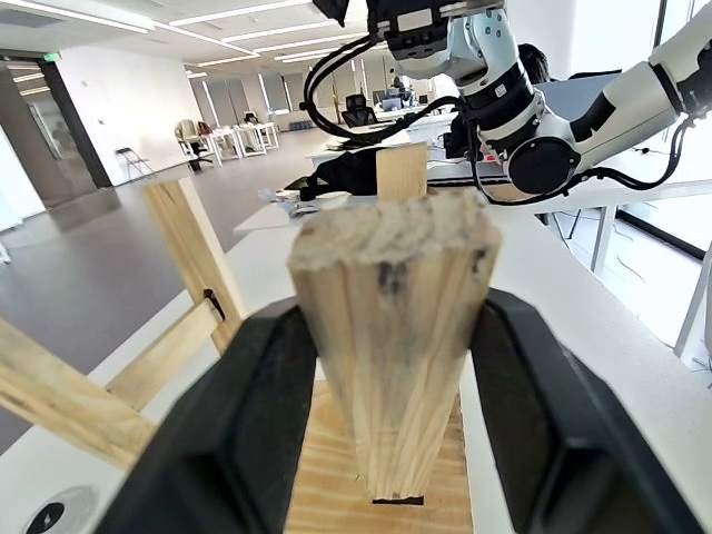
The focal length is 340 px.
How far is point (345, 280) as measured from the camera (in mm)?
72

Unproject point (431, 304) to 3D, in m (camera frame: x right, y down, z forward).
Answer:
(0.013, 0.005, 0.076)

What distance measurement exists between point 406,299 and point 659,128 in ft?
1.336

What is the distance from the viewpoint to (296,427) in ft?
0.250

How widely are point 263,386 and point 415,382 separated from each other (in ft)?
0.155

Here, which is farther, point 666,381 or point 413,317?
point 666,381

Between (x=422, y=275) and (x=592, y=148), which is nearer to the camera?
(x=422, y=275)

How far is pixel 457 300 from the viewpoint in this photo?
0.076 meters

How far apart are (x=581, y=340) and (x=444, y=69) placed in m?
0.304

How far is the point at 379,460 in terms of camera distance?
126 mm

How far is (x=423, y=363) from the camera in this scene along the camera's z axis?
9.0 cm

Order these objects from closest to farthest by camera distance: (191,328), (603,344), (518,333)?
1. (518,333)
2. (191,328)
3. (603,344)

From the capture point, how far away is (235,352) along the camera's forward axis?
0.065 m

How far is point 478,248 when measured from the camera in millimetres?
69

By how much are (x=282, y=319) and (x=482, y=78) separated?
0.353 metres

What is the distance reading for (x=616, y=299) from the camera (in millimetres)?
407

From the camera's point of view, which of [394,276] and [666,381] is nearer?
[394,276]

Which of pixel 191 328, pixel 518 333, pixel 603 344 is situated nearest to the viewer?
pixel 518 333

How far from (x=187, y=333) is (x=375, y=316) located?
0.196 metres

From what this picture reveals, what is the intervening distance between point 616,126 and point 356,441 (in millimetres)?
399

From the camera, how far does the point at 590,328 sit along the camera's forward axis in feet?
1.219

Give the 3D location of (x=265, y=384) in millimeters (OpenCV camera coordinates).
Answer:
(-20, 18, 61)

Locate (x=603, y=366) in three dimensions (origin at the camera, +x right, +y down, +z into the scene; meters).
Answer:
(0.220, 0.080, 0.327)
